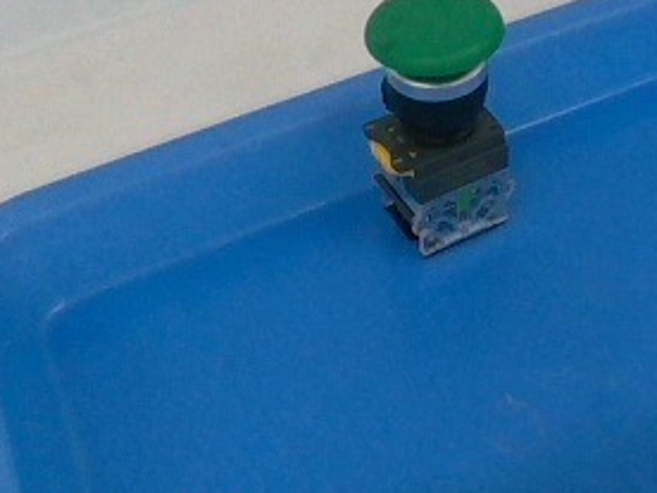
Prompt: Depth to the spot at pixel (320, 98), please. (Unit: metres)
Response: I'd estimate 0.323 m.

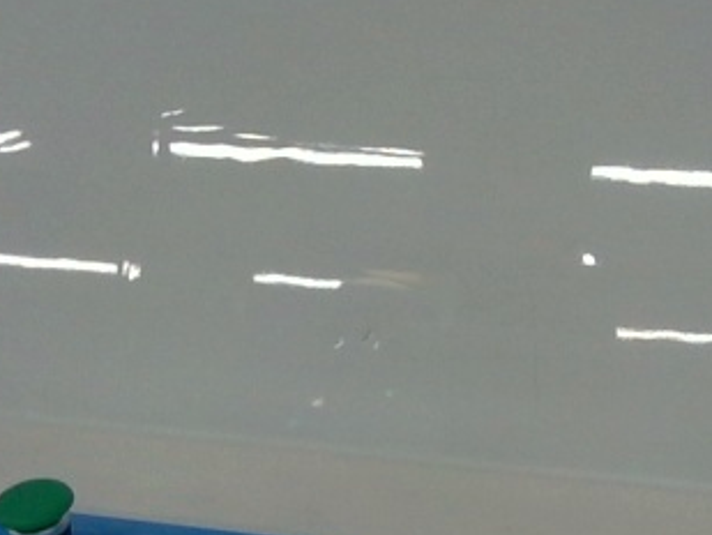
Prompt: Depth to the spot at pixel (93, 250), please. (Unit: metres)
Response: I'd estimate 0.669 m.

